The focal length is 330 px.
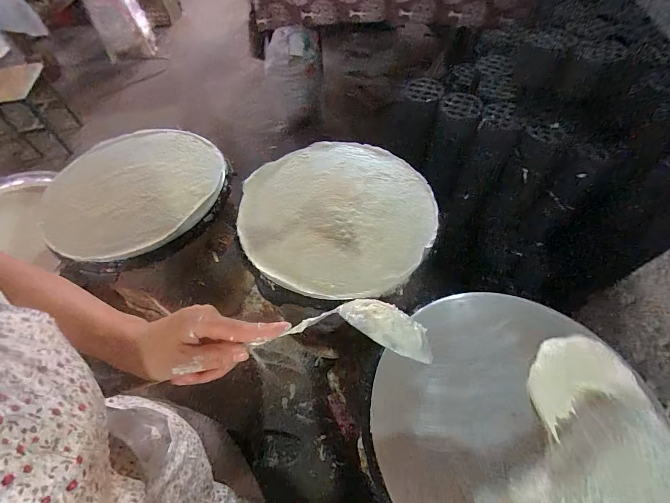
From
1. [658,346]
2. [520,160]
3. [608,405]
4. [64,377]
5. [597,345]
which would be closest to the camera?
[64,377]

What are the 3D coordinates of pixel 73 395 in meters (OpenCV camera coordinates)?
(-0.175, 0.096, 0.215)

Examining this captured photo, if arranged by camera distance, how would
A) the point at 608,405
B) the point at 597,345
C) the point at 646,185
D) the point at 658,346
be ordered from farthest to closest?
the point at 646,185
the point at 658,346
the point at 597,345
the point at 608,405

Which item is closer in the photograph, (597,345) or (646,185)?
(597,345)

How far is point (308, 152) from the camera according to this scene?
744mm

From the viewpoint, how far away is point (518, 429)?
17.14 inches

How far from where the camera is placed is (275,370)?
1.34 metres

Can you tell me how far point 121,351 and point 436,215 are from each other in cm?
54.3

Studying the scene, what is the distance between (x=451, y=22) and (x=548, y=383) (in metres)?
1.72

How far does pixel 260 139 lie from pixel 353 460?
7.144 feet

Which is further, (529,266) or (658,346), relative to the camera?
(529,266)

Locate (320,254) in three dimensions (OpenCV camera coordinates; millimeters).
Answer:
(-28, 5, 596)

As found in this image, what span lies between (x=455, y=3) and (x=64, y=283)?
1777mm

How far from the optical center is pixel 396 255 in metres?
0.59

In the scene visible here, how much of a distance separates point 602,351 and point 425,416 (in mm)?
288

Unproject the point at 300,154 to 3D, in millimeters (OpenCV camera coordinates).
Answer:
(-79, -219, 744)

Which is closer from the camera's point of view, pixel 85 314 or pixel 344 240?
pixel 85 314

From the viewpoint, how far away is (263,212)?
652mm

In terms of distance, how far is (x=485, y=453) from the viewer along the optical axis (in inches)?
16.59

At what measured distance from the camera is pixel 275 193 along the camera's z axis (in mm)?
676

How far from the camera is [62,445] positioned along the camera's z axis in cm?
18.9

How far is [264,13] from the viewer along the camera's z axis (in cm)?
145.2

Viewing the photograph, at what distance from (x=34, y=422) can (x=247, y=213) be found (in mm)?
499
